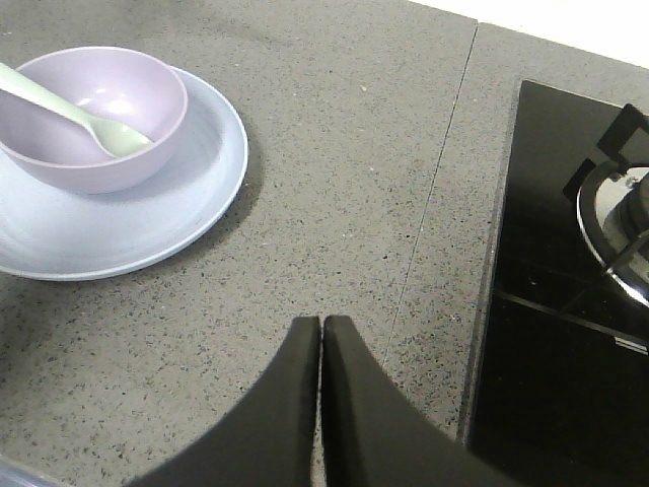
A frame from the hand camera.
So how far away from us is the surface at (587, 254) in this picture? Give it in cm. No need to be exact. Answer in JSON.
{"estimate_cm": 40}
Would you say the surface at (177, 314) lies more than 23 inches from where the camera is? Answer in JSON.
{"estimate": false}
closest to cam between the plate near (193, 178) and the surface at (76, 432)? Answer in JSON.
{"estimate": "surface at (76, 432)"}
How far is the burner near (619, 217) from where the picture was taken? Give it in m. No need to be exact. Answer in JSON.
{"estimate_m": 0.41}
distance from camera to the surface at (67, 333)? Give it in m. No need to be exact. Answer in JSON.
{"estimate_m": 0.31}
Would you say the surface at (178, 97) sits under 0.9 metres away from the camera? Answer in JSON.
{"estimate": true}
